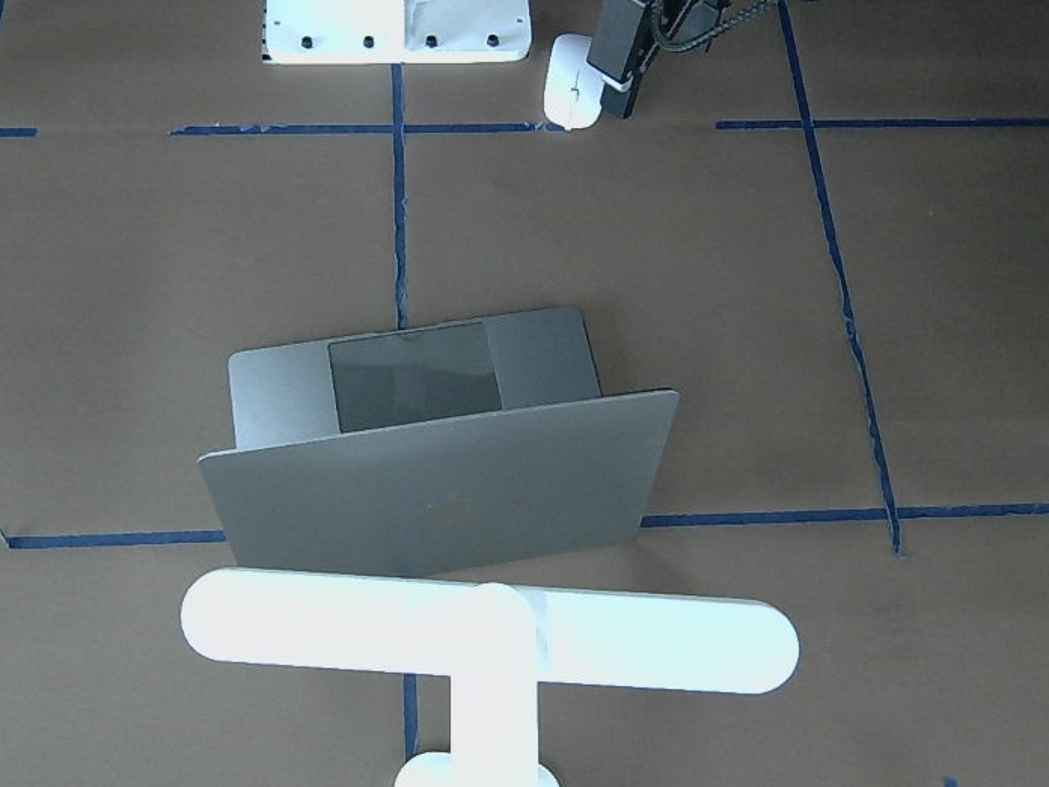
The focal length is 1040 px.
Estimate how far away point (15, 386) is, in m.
0.88
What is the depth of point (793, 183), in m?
0.99
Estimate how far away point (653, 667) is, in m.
0.46
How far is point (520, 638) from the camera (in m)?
0.46
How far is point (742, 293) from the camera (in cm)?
93.8
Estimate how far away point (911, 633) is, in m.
0.82
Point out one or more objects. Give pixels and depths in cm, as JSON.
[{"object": "grey laptop", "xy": [474, 445], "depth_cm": 66.5}]
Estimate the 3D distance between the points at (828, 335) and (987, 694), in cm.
32.1
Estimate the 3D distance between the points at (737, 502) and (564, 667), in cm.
42.9
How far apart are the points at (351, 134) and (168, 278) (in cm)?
22.3
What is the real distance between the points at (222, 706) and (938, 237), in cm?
75.4
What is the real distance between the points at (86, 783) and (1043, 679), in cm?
72.8
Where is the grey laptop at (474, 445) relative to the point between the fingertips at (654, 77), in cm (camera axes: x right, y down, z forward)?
-12.1, 24.5, -3.3
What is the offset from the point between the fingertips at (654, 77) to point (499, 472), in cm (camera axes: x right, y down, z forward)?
-10.4, 26.5, -0.1
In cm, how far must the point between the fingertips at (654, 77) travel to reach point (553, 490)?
29.0
